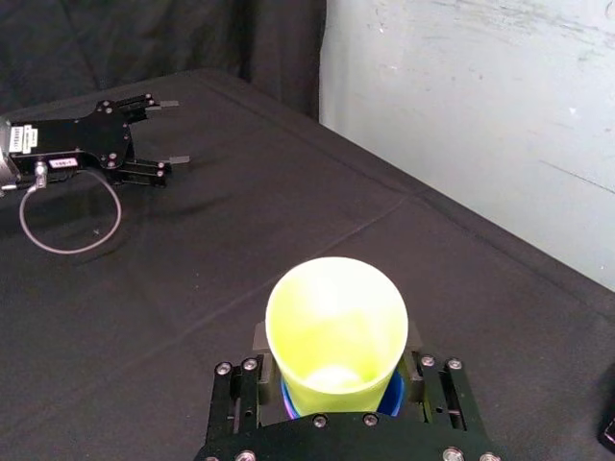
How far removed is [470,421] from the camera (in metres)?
0.137

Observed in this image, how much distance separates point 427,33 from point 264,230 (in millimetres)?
521

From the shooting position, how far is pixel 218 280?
1.203 feet

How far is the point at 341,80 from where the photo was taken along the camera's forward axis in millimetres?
928

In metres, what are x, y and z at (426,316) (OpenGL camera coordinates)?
(0.102, -0.071, -0.335)

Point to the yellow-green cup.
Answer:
(336, 322)

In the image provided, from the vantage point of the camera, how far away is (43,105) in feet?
2.198

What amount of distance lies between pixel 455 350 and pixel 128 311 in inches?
11.26

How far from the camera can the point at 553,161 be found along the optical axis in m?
0.594

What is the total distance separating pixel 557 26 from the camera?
0.517 m

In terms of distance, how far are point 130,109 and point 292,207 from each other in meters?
0.199

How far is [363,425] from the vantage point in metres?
0.121

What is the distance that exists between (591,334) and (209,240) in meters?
0.369

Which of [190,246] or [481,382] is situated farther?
[190,246]

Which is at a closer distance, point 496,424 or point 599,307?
point 496,424

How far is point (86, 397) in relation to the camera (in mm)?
282

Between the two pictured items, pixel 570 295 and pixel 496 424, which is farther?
pixel 570 295

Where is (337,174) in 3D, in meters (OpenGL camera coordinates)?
(0.035, 0.082, -0.501)
